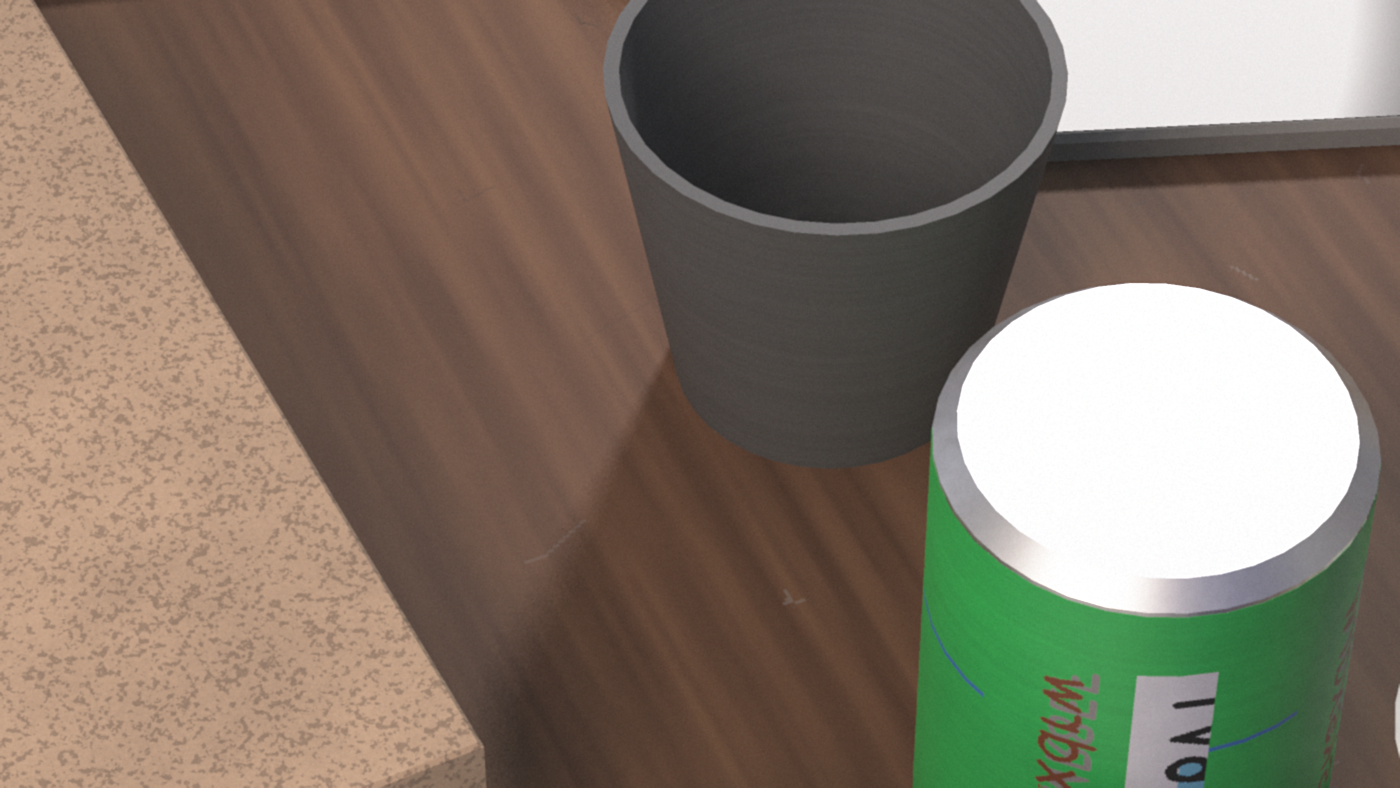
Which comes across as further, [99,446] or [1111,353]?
[99,446]

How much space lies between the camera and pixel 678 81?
2.878 feet

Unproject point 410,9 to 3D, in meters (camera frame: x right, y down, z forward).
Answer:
(-0.063, -0.083, 0.974)

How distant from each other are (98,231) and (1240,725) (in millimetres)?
246

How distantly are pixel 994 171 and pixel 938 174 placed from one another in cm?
2.0

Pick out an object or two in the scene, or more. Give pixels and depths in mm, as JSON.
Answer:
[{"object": "can", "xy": [1142, 549], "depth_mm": 722}]

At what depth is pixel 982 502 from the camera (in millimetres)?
729

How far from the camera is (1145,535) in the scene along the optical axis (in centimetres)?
72.4

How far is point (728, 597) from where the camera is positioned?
2.819ft

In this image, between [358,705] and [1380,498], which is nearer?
[358,705]

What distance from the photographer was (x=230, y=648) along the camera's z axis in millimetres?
782

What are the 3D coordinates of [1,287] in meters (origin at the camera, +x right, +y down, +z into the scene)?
(-0.131, -0.020, 0.842)

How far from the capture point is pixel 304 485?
31.80 inches

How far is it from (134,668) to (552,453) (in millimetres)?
132

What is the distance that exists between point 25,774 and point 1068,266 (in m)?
0.26

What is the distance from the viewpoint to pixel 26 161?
2.838 feet

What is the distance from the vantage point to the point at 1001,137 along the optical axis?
0.88m

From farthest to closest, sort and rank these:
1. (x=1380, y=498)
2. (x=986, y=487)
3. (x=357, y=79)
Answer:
(x=357, y=79) → (x=1380, y=498) → (x=986, y=487)
